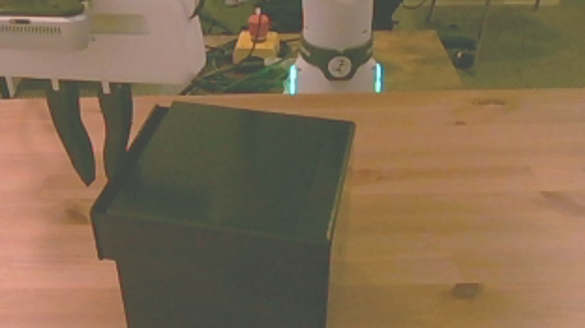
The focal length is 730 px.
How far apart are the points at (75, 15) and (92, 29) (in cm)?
1.7
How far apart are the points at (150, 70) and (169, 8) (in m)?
0.051
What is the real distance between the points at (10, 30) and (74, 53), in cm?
5.6
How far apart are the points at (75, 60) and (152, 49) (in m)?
0.067
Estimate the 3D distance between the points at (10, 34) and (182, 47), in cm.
14.5
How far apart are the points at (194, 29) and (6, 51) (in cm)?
15.7
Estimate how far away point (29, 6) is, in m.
0.557
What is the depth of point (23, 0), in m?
0.552
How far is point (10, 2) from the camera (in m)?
0.556
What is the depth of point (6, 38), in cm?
57.3
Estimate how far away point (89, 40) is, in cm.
54.9
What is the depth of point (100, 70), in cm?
55.7
